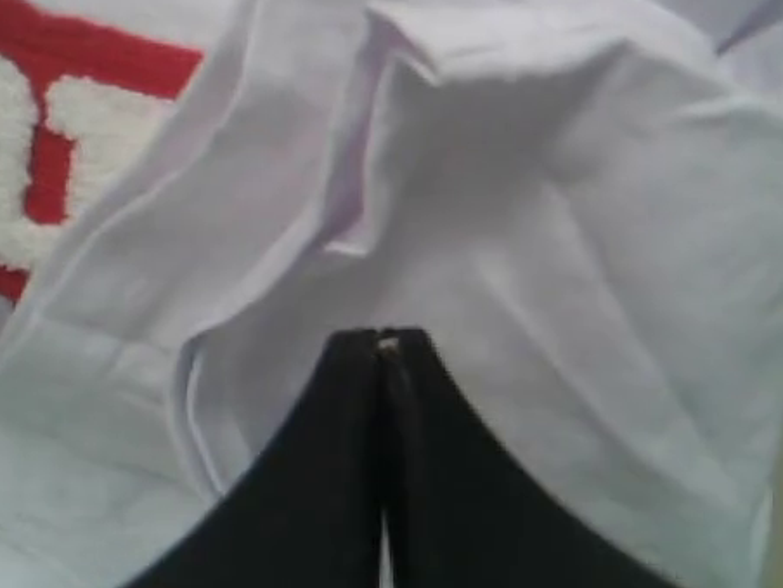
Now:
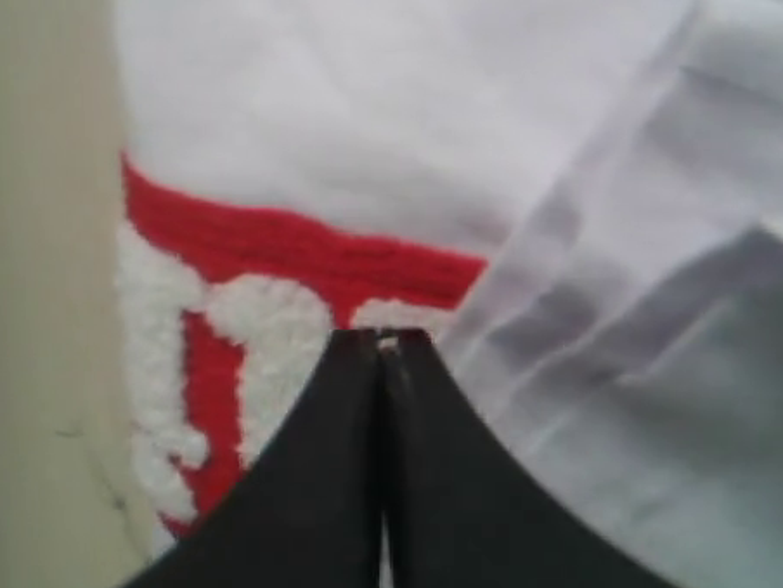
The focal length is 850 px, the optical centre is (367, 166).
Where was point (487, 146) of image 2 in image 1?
out of view
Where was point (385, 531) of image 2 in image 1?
on the gripper
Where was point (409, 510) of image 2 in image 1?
on the gripper
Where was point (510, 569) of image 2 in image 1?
on the gripper
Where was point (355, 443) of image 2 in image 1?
on the gripper
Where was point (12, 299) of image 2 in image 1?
out of view
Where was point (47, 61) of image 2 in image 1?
out of view
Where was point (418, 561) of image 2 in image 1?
on the gripper
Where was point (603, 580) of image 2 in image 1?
on the gripper
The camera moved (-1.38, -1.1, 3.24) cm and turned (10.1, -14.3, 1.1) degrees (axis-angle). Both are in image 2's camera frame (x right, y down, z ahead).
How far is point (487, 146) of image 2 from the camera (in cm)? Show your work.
Match in image 1: out of view, so can't triangulate
Estimated depth ≈ 15.1 cm
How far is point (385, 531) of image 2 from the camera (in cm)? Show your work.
Match in image 1: it moves with the camera, so can't triangulate
Estimated depth ≈ 10.4 cm
